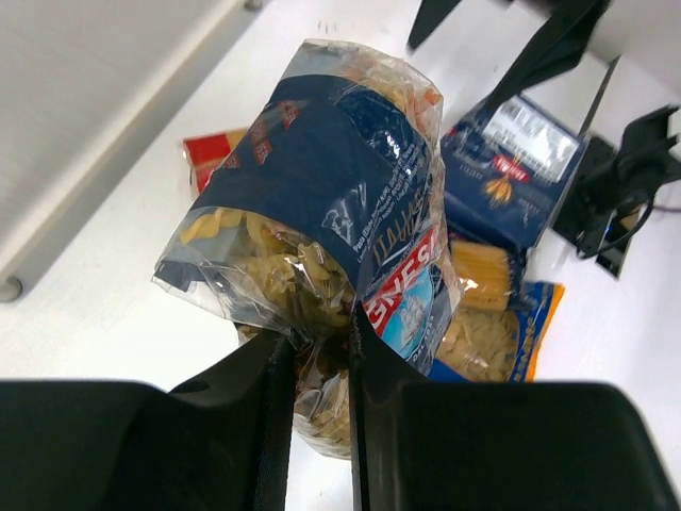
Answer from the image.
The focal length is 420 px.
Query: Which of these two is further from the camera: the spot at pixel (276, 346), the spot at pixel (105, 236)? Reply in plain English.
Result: The spot at pixel (105, 236) is further.
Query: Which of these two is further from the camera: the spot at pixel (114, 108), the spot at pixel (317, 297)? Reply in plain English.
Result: The spot at pixel (114, 108) is further.
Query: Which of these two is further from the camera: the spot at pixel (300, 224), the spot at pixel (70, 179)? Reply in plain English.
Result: The spot at pixel (70, 179) is further.
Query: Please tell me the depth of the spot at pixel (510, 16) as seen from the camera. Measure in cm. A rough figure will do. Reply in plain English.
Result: 69 centimeters, roughly.
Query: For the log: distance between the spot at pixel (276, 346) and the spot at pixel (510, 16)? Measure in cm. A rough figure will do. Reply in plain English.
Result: Straight line: 78 centimeters.
